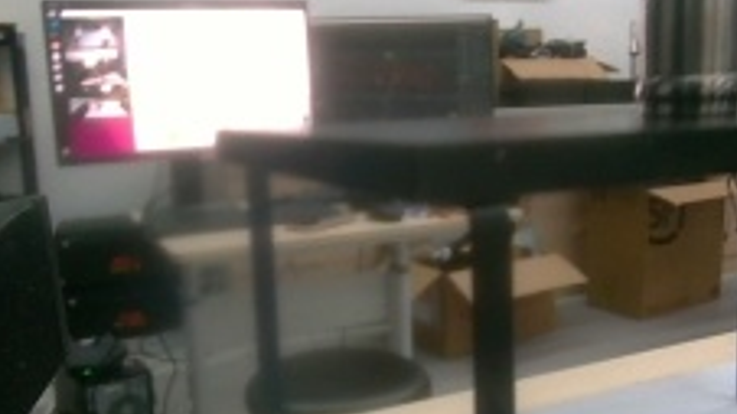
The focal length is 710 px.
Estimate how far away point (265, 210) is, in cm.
35.4
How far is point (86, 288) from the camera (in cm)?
259.9
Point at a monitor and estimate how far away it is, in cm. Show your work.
Pixel: (171, 73)
Opposite edges: (51, 83), (308, 63)
Size in the image = √((308 − 51)² + (83 − 63)²) = 258 px
Real size ≈ 58.9 cm
Distance = focal length × real size ÷ size in the image = 710 × 58.9 ÷ 258 = 162.1 cm
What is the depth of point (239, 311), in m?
1.794
